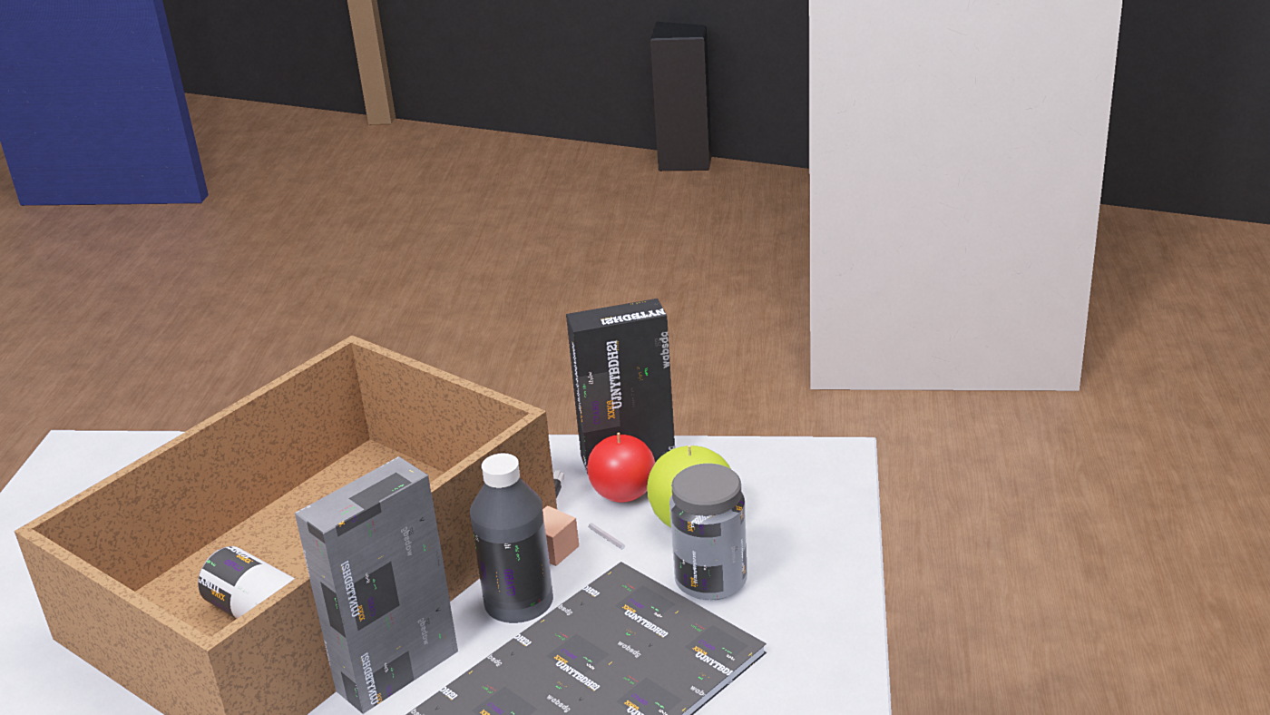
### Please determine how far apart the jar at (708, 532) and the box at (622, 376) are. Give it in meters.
0.22

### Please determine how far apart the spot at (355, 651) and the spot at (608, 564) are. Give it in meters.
0.26

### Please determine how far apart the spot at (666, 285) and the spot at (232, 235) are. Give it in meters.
1.21

